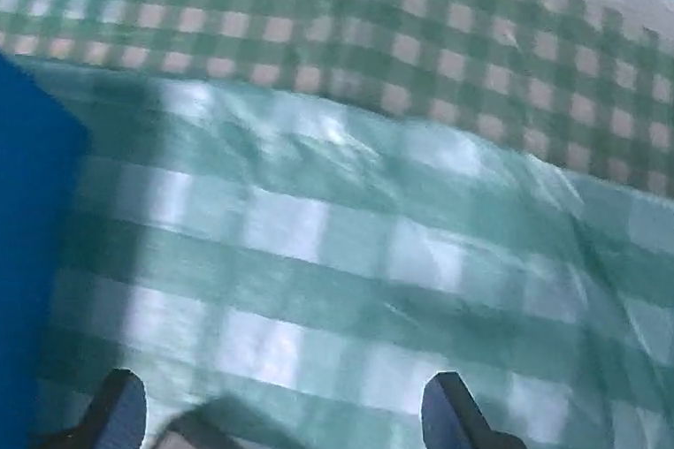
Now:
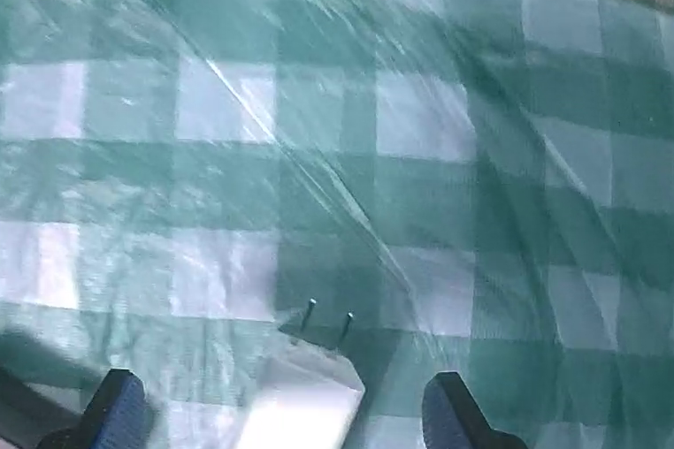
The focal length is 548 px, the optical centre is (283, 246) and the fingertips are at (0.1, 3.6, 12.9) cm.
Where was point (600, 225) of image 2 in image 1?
[654, 377]
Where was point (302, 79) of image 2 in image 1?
[481, 251]
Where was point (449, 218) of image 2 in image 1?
[560, 363]
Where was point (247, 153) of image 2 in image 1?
[434, 297]
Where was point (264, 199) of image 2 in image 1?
[442, 332]
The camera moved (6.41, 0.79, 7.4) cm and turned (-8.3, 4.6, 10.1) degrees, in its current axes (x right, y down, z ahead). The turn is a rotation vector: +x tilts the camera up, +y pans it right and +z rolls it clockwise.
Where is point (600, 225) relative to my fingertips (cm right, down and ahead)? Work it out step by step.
Match in image 1: (654, 377)
Lens distortion: too large to triangulate
Depth by eye ≈ 18.0 cm
Right of the camera ≈ 11.8 cm
Down from the camera ≈ -0.8 cm
Offset = (right, down, depth) - fingertips = (11.8, -0.8, 18.0) - (0.1, 3.6, 12.9) = (11.7, -4.4, 5.1) cm
If I closed now, would that point be between the fingertips? no
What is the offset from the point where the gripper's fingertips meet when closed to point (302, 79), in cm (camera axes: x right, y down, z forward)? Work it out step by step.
Match in image 1: (481, 251)
Lens distortion: too large to triangulate
Depth by eye ≈ 18.2 cm
Right of the camera ≈ 0.6 cm
Down from the camera ≈ -5.7 cm
Offset = (right, down, depth) - fingertips = (0.6, -5.7, 18.2) - (0.1, 3.6, 12.9) = (0.5, -9.3, 5.3) cm
If I closed now, would that point be between the fingertips? no
